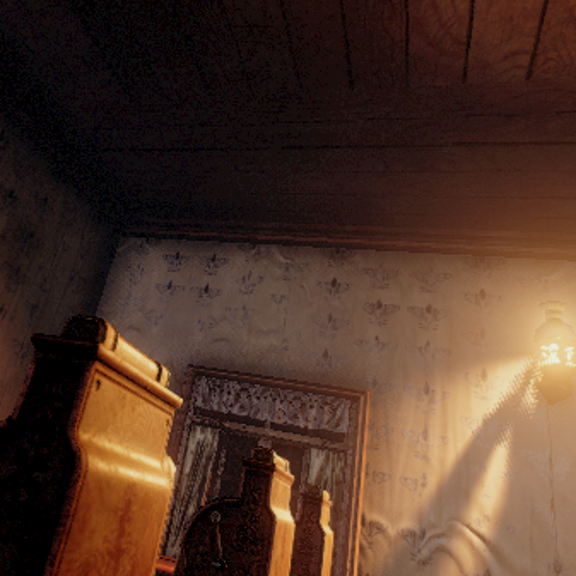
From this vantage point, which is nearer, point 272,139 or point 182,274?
point 272,139

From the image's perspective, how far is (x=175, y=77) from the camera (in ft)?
11.8

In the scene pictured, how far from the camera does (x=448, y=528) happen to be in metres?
4.30

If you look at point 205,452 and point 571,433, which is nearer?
point 571,433

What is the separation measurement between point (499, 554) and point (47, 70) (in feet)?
15.1

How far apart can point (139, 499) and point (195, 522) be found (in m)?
1.04

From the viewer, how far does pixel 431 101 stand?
3.59 meters

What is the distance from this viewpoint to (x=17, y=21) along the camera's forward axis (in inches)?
127

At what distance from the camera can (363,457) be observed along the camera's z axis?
4.47 metres

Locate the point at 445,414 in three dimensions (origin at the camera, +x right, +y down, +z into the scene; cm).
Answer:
(114, 91, 459)

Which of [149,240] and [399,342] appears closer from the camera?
[399,342]

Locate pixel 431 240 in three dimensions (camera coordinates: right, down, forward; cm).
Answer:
(122, -46, 509)

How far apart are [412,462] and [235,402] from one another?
4.67ft

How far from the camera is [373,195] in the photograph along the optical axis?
472cm

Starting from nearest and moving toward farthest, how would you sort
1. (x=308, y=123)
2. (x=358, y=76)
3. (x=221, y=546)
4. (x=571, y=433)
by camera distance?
(x=221, y=546) < (x=358, y=76) < (x=308, y=123) < (x=571, y=433)

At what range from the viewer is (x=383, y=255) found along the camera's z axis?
5.17 meters

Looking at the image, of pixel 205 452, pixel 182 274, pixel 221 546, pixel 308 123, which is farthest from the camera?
pixel 182 274

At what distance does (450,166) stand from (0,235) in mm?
3470

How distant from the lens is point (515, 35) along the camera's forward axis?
120 inches

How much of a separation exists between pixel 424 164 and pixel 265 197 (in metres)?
1.42

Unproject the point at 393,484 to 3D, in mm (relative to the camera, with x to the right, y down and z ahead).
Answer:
(725, 1404, 4453)

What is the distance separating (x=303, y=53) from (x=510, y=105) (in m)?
1.32

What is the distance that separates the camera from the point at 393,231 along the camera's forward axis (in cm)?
514
